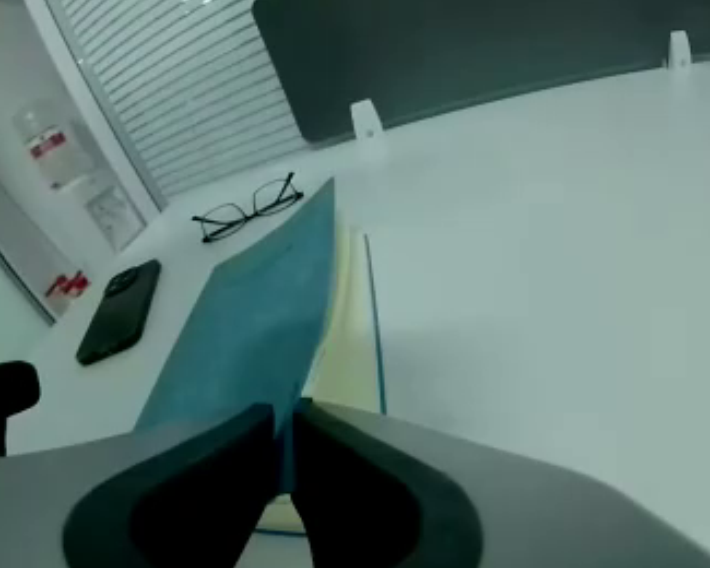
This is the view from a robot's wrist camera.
1. Has the spot at pixel (501, 350) got more than 80 millimetres of space between it and the camera? Return a boolean.
true
2. Has the spot at pixel (252, 282) got more than 550 millimetres of space between it and the camera? Return a boolean.
false
3. Has the spot at pixel (418, 191) got more than 200 millimetres of space between it and the camera? Return a boolean.
true
4. Has the spot at pixel (5, 296) got more than 2000 millimetres of space between it and the camera? Return a boolean.
false
5. Has the spot at pixel (138, 254) got more than 700 millimetres of space between it and the camera? Return a boolean.
false
6. Has the spot at pixel (313, 123) got more than 700 millimetres of space between it and the camera? Return a boolean.
false
7. Work out how far the spot at pixel (418, 191) is from the spot at pixel (313, 123). [millimeters] Digits only.
251
8. How far would I have to move to get from the spot at pixel (195, 7) to the spot at pixel (501, 350) in a straight line, in millimeters? Digits only.
602
